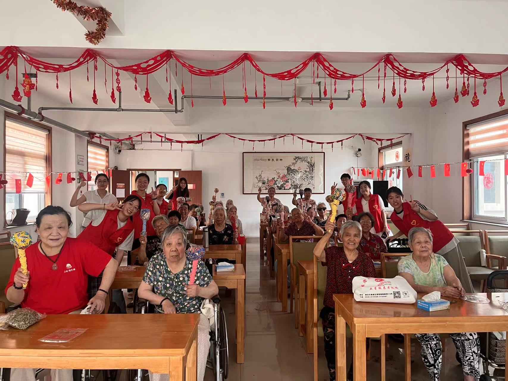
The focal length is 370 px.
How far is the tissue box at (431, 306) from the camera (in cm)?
203.7
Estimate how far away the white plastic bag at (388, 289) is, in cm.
215.6
